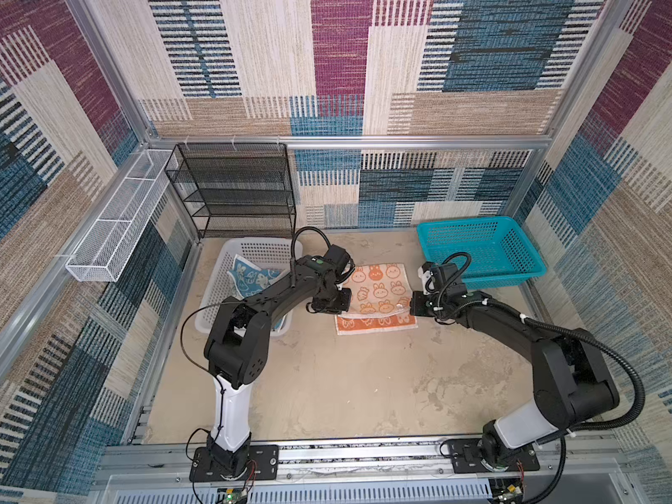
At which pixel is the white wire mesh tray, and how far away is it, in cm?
(146, 178), 90.4 cm
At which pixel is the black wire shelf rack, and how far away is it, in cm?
(232, 190), 112.3 cm
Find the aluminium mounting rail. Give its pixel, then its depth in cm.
(324, 473), 73.7 cm
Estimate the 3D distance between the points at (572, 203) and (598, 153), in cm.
14.5
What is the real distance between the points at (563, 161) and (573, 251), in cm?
26.3
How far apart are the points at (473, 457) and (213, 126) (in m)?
1.107
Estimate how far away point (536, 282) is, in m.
1.066
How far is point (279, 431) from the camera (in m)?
0.795
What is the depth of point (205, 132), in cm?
94.5
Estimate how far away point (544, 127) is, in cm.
95.1
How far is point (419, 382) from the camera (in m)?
0.867
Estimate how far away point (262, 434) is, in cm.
79.9
